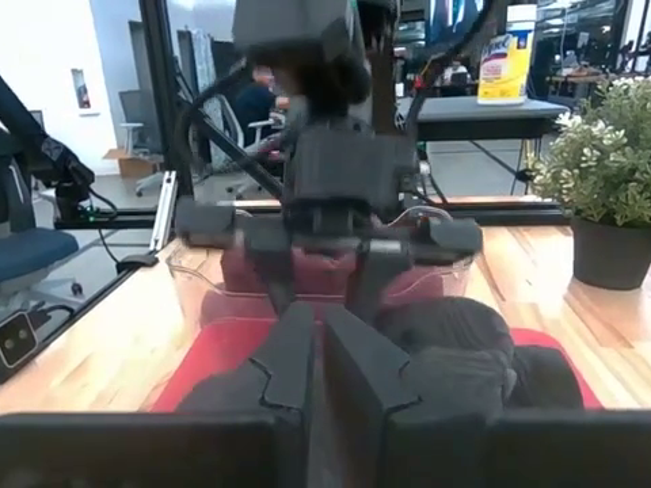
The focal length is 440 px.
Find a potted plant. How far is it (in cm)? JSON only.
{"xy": [624, 170], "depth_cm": 40.5}
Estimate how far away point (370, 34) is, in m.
0.280
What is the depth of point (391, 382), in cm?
6.6
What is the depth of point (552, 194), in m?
0.461
